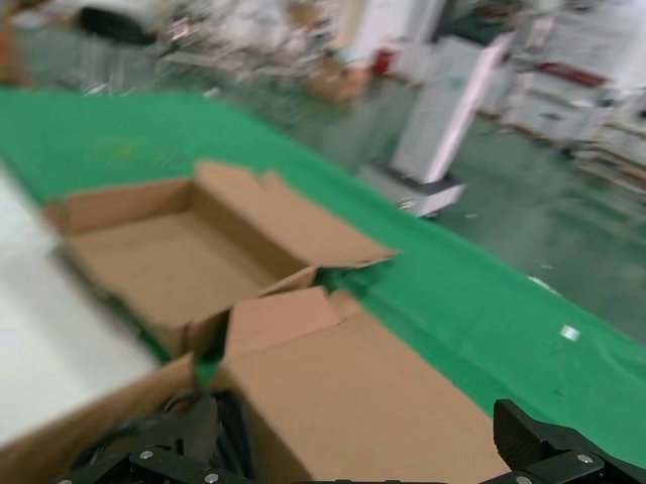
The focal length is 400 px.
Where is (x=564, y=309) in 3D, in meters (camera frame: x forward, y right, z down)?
(0.671, 0.410, 0.111)

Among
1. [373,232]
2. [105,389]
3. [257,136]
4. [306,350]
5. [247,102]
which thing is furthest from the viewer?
[247,102]

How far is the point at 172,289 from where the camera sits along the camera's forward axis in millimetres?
449

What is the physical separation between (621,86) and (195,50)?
5496 mm

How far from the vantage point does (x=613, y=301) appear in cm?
257.3

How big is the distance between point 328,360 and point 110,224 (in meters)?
0.33

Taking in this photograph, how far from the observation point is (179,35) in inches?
175.42

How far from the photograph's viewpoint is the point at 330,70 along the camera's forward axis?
199.37 inches

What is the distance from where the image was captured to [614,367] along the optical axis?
568 millimetres

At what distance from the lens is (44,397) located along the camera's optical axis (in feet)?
1.04

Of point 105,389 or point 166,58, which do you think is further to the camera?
point 166,58

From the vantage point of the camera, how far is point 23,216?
0.49 meters

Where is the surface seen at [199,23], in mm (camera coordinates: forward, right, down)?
(4491, -1442, -2533)

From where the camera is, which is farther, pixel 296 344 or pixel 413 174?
pixel 413 174

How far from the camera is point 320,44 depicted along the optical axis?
5.40 m

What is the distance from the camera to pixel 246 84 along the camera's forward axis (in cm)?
467.3

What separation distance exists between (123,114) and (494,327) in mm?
819

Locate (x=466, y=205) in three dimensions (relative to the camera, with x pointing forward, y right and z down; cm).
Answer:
(328.7, 117.9, -32.7)

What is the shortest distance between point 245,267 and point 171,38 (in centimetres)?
484.1

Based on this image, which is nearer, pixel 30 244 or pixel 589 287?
pixel 30 244

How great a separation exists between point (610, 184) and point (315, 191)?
5.79 metres

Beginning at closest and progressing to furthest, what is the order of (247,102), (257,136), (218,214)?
1. (218,214)
2. (257,136)
3. (247,102)

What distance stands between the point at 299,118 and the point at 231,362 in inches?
159.97
